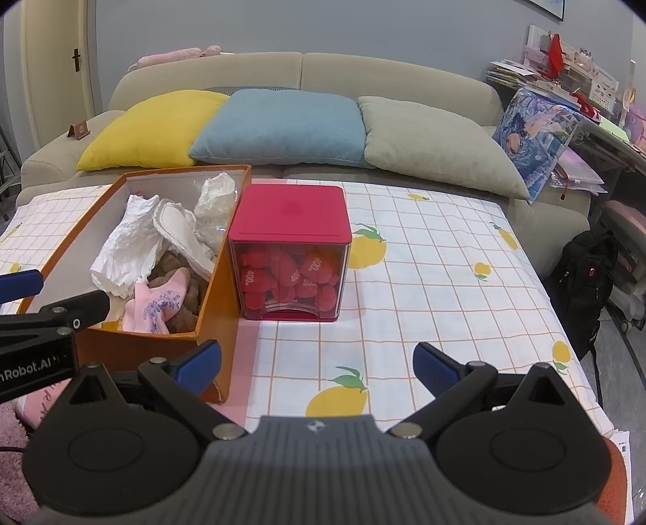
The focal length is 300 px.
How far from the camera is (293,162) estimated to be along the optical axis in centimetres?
69.4

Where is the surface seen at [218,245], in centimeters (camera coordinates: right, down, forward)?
(-14.3, -3.8, 41.9)

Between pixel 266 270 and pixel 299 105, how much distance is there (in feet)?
2.03

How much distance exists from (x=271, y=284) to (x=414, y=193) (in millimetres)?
449

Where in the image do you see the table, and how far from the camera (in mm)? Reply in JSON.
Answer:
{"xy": [444, 262], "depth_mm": 463}

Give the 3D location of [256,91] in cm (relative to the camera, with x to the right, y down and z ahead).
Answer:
(-19.1, -56.8, 82.0)

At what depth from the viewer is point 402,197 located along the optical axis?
0.61 meters

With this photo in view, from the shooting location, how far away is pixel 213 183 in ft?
1.28

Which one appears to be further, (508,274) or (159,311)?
(508,274)

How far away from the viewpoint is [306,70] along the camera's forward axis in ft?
3.67

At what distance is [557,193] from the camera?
2.323 feet

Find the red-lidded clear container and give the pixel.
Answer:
(288, 250)

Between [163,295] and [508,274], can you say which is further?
[508,274]

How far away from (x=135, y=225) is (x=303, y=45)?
136.9 centimetres

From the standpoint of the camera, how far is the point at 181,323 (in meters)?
0.28

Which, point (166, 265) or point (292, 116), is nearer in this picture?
point (166, 265)

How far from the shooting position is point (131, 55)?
1127mm

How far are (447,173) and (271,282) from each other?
1.752 feet

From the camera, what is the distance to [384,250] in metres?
0.48
